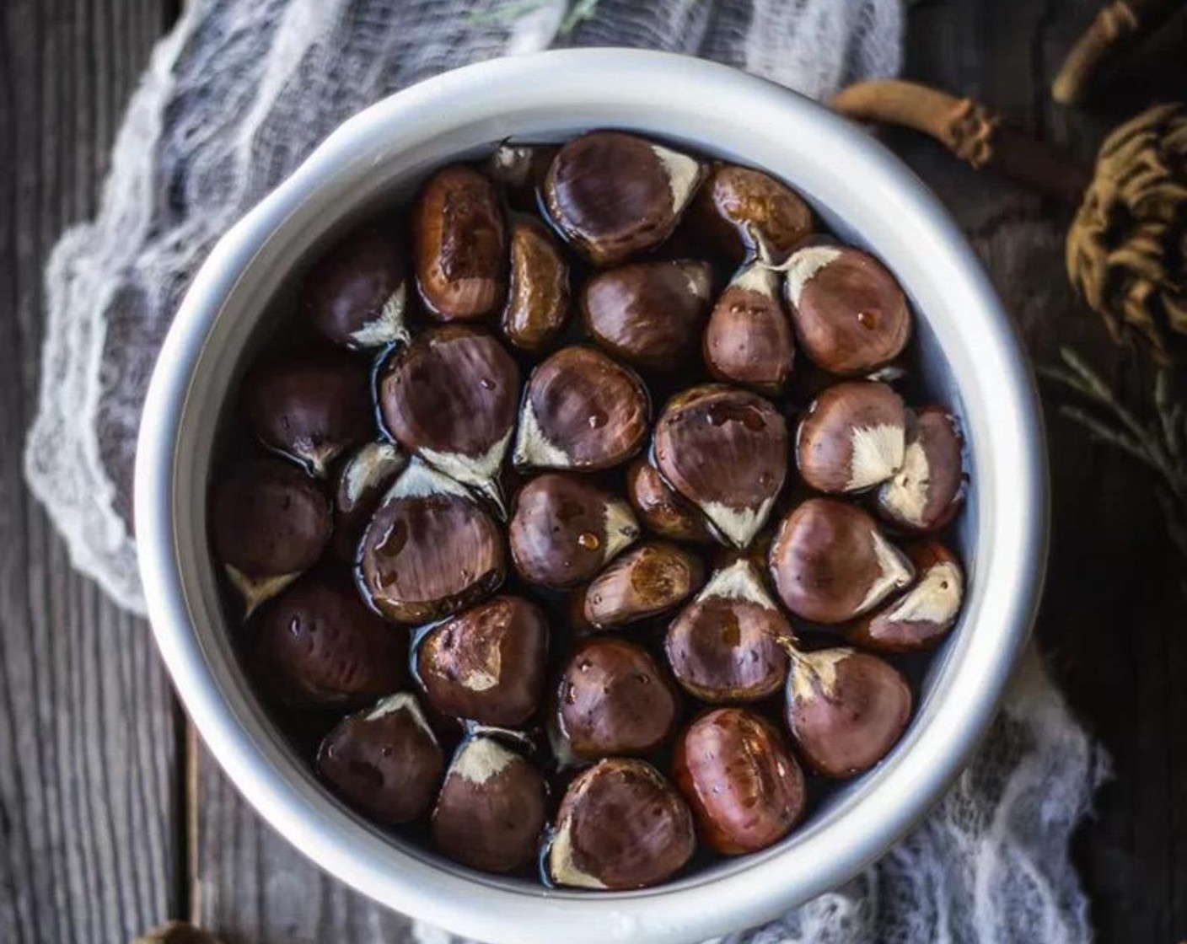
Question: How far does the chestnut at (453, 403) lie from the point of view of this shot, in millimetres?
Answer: 485 millimetres.

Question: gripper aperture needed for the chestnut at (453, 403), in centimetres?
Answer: 2.7 centimetres.

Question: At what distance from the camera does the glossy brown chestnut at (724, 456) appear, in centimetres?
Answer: 47.9 centimetres.

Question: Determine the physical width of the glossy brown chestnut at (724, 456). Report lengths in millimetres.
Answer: 30 millimetres.

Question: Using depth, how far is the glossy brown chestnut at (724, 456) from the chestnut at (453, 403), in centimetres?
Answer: 5.3 centimetres.

